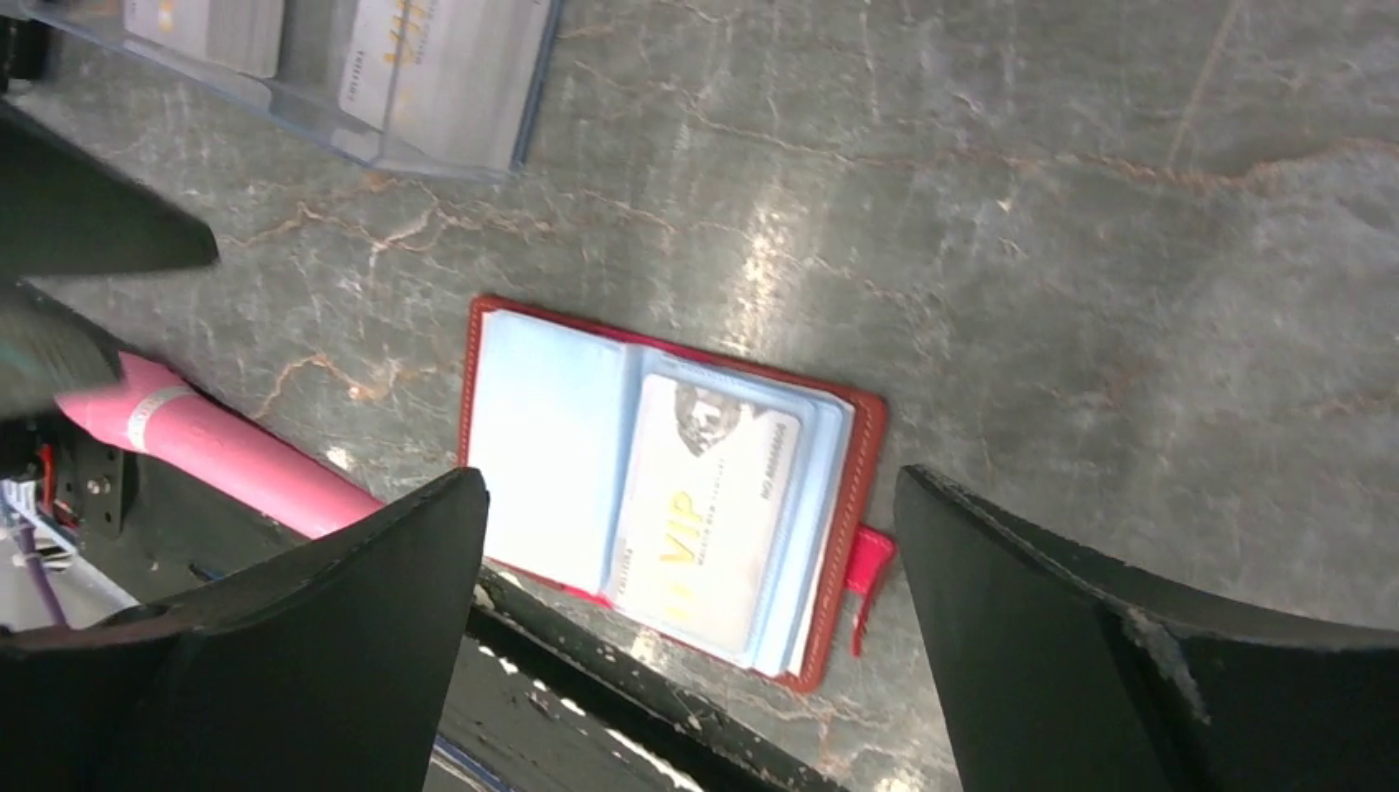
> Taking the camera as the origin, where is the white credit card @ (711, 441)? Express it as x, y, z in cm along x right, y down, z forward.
0.5, 1.4, 22.8
